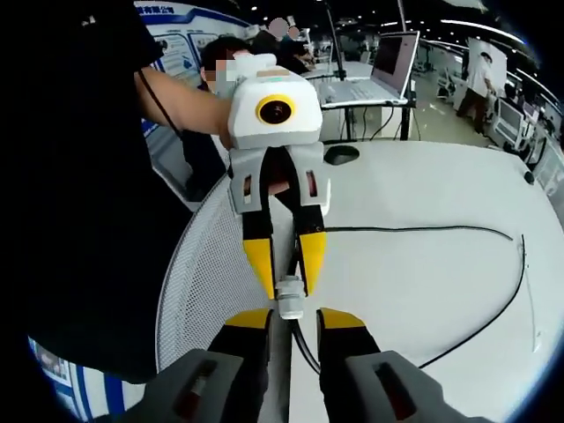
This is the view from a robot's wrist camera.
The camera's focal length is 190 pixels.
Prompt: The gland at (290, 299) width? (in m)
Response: About 0.020m

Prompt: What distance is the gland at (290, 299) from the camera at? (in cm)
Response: About 12.3cm

